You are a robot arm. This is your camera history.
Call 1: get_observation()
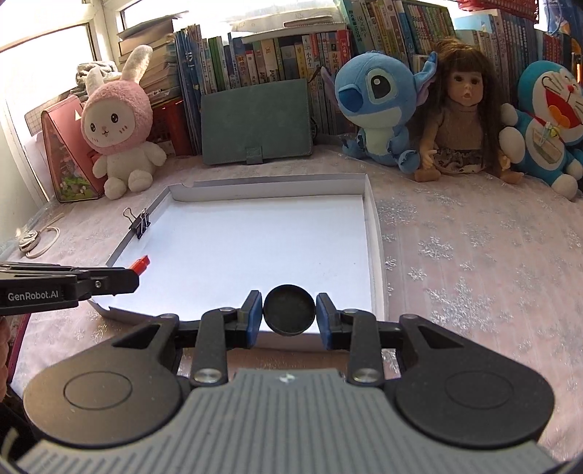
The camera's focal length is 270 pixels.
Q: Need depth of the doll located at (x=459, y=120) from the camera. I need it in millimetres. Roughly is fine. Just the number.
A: 350
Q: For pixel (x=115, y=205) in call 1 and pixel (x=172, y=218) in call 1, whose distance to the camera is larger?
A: pixel (x=115, y=205) in call 1
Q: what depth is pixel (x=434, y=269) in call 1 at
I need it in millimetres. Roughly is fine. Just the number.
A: 249
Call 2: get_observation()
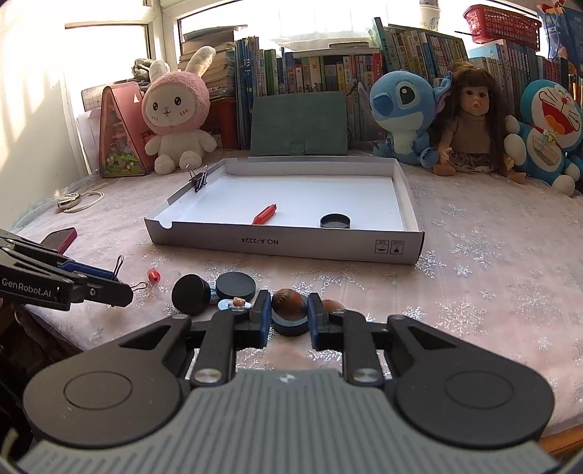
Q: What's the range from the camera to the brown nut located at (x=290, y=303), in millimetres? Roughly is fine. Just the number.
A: 139
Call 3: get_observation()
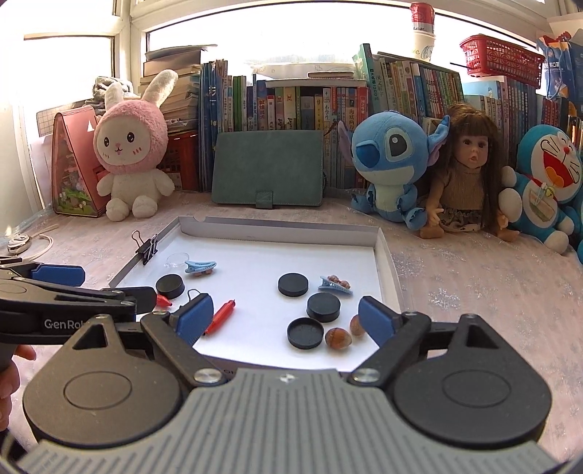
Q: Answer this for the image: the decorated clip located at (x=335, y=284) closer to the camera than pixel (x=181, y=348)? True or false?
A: False.
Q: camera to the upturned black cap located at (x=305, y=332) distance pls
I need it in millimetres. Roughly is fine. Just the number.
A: 238
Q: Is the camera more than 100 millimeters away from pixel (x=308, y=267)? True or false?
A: True.
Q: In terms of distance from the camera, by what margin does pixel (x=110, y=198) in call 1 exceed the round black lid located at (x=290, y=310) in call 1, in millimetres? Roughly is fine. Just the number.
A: 324
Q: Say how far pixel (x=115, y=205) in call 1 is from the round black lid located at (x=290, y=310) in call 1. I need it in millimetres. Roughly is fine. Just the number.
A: 474
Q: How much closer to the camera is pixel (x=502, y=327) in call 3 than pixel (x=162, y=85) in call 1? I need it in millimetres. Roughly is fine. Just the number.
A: 240
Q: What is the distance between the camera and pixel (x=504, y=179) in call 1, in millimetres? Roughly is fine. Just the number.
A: 345
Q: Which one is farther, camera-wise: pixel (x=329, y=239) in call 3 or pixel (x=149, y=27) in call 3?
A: pixel (x=149, y=27) in call 3
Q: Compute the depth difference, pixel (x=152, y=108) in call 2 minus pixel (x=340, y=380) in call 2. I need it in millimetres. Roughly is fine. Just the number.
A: 449
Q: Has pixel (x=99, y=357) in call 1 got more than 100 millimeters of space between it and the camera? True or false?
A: False.
